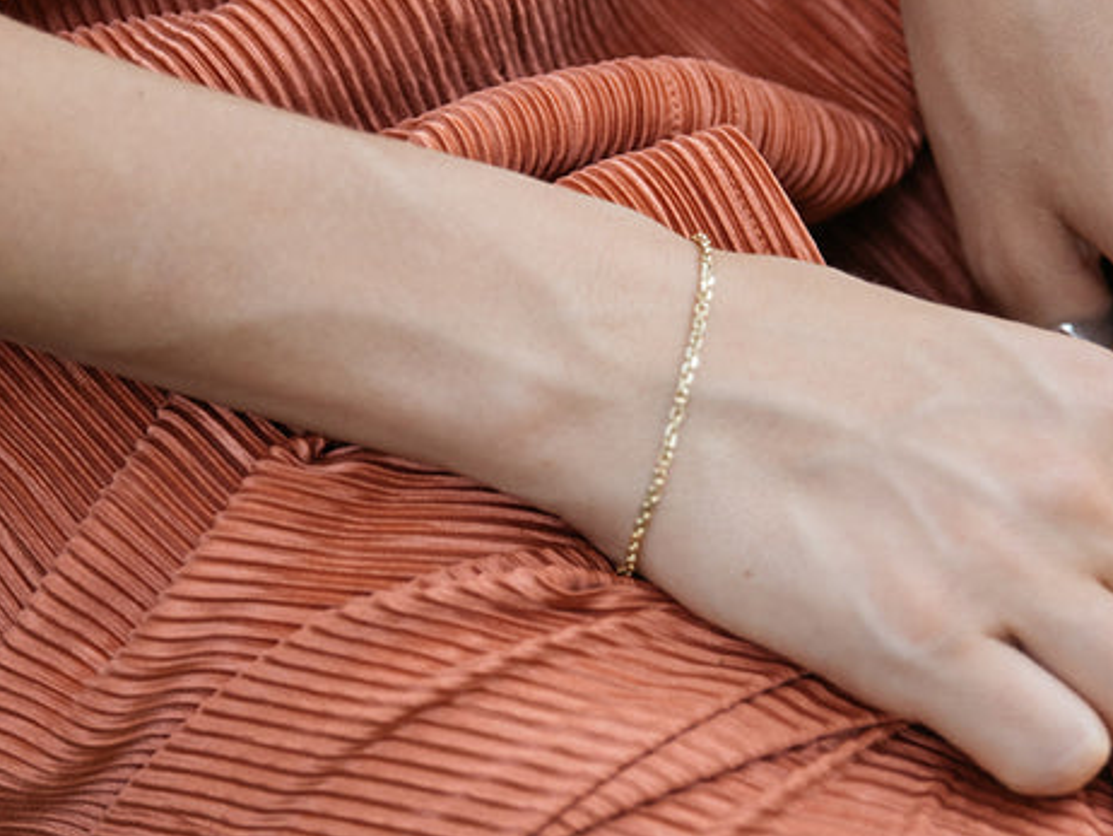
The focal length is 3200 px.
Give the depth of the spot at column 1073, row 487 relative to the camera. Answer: 52.0 cm
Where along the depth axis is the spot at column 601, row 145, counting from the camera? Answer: 56.2 cm
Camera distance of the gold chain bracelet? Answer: 52.4 cm
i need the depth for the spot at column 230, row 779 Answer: 51.1 cm
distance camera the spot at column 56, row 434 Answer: 54.3 cm
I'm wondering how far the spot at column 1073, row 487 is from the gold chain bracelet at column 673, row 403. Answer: 6.6 cm
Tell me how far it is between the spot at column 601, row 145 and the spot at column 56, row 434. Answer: 10.7 cm
